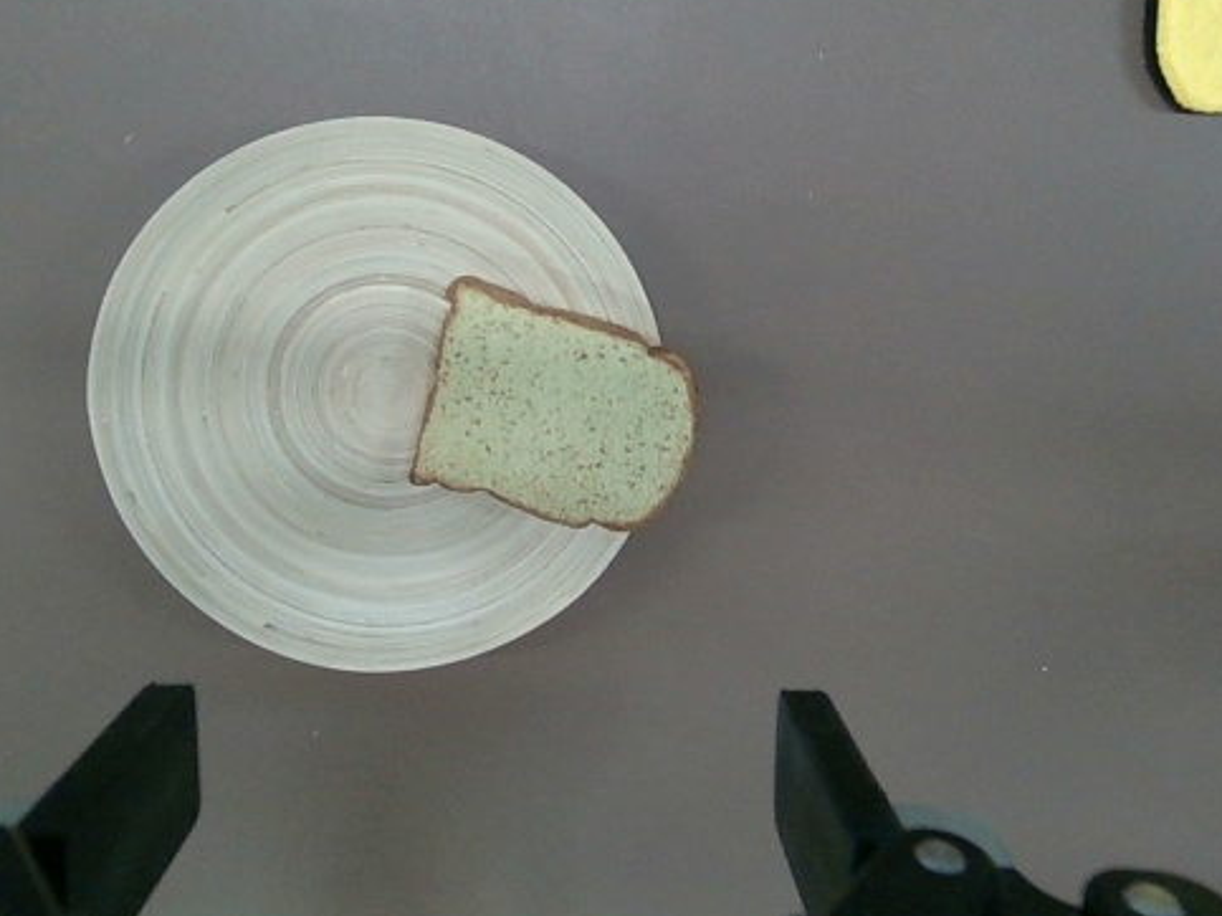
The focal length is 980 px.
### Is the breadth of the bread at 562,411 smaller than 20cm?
yes

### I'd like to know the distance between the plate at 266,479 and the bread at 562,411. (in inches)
roughly 6.7in

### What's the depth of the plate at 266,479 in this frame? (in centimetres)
Around 54.1cm.

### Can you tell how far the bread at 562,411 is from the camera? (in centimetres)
The depth is 51.5cm.

